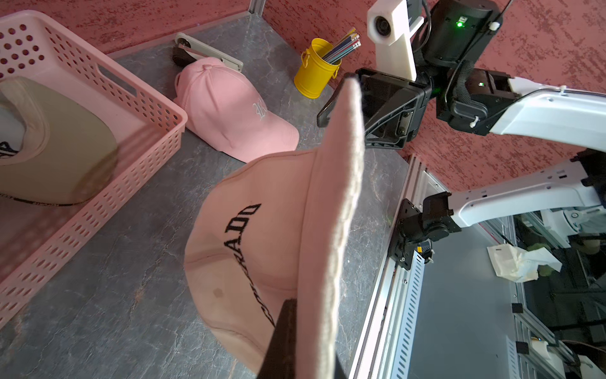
farther target (the pink cap located at (229, 108), pixel (63, 307)) = the pink cap located at (229, 108)
pixel (418, 121) ↔ the pink cap located at (229, 108) distance = 31.2 cm
pixel (418, 121) observed depth = 26.0 cm
Distance (pixel (268, 128), pixel (285, 295)) = 41.8 cm
camera range to pixel (285, 295) = 9.9 cm
pixel (373, 246) depth estimate = 53.5 cm
